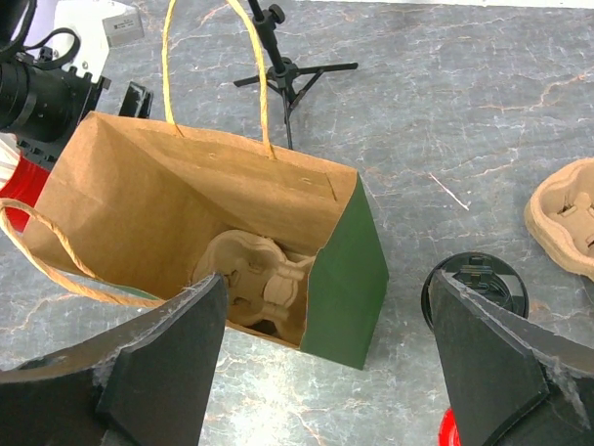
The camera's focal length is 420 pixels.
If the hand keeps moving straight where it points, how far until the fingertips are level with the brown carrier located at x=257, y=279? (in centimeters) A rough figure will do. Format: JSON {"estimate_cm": 20}
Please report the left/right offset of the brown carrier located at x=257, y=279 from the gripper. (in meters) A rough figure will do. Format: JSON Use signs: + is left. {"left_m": 0.09}
